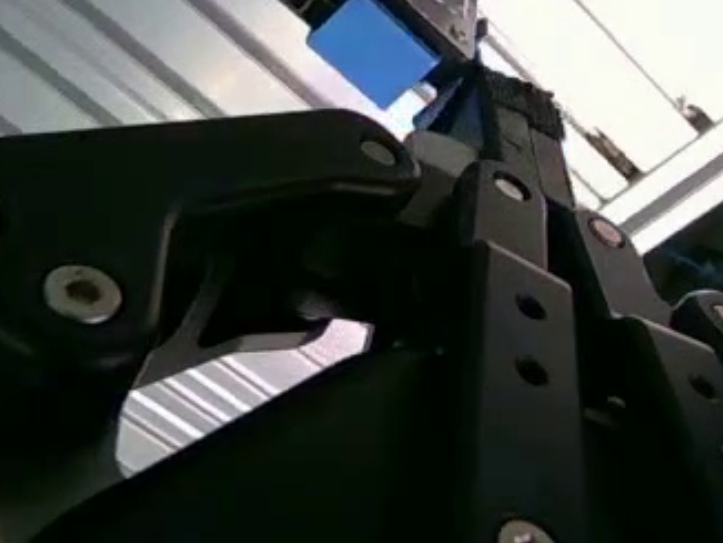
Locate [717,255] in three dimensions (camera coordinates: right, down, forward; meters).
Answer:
(0.578, -0.023, 1.389)

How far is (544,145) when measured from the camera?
14.1cm

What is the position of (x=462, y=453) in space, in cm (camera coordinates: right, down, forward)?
(0.8, 1.4, 7.2)

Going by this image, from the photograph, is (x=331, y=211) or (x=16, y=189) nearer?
(x=16, y=189)

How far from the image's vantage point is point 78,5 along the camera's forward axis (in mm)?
385

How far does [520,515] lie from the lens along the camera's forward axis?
0.224 feet

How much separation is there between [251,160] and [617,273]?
0.166 ft

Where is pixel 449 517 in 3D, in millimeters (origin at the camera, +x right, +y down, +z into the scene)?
(7, 18, 67)

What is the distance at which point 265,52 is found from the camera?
0.387 metres

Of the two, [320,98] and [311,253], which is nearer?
[311,253]

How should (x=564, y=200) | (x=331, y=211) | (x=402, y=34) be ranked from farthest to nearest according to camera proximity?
(x=402, y=34) → (x=564, y=200) → (x=331, y=211)

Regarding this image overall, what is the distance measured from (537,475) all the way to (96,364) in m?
0.036

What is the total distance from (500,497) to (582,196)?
1.186 feet

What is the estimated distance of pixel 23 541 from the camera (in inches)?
2.73

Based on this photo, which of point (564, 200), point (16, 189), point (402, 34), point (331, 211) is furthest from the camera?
point (402, 34)

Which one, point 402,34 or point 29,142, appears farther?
point 402,34

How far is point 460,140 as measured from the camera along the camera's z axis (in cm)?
14.7

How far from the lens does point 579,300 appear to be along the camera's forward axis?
0.112m

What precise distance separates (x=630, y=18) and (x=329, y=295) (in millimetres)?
294

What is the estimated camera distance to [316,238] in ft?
0.354

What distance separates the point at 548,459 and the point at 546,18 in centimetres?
31.8

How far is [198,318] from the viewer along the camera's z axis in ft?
0.329
